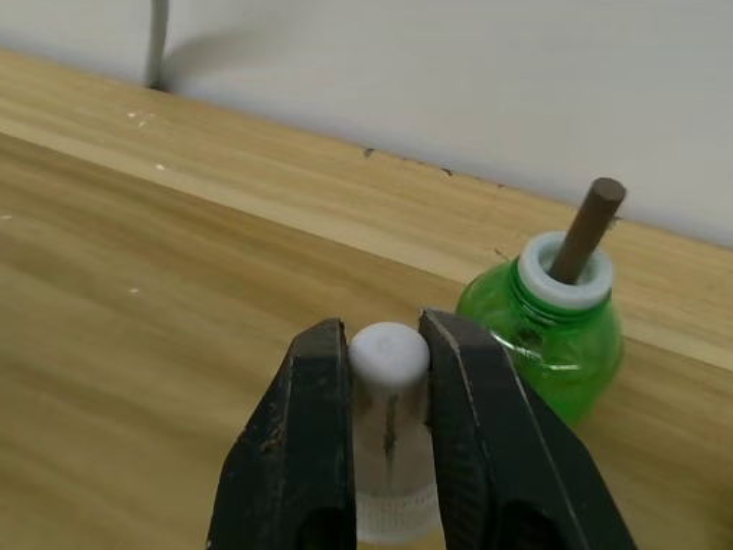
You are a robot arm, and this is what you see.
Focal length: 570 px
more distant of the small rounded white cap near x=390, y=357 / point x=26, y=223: point x=26, y=223
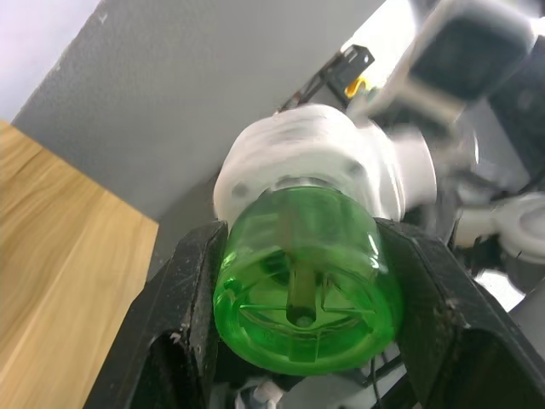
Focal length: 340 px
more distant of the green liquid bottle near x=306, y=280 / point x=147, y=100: point x=147, y=100
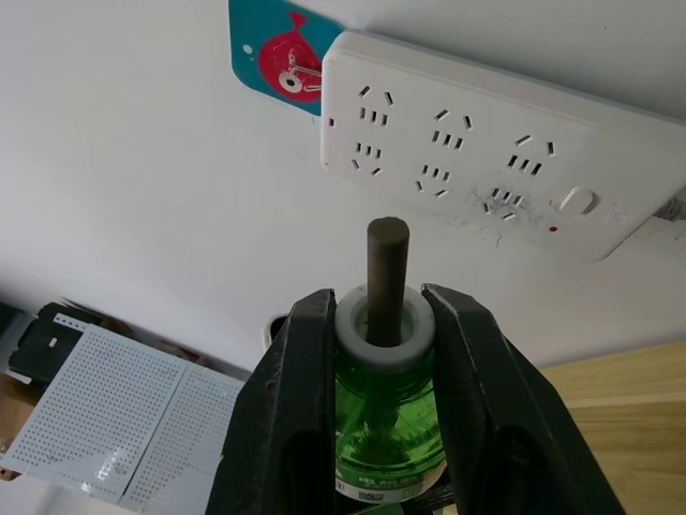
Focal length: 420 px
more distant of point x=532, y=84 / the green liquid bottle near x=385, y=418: point x=532, y=84
